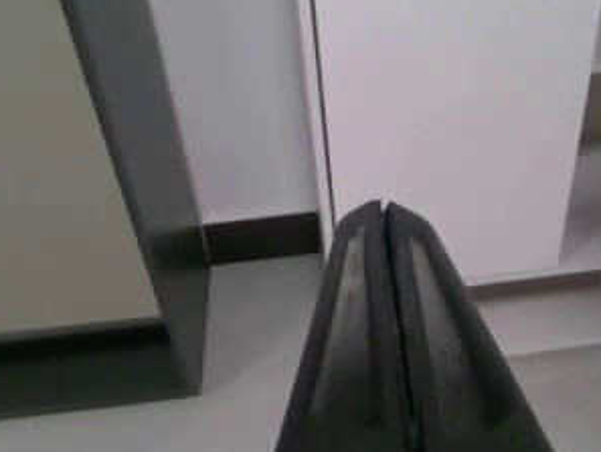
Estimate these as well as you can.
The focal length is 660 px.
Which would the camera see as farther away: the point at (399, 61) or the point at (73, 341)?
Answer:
The point at (73, 341).
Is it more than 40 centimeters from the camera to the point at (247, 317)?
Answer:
Yes.
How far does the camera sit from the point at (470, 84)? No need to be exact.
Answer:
60 centimeters.
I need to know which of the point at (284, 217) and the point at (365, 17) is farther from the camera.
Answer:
The point at (284, 217).
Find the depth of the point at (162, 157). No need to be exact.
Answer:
81 centimeters.
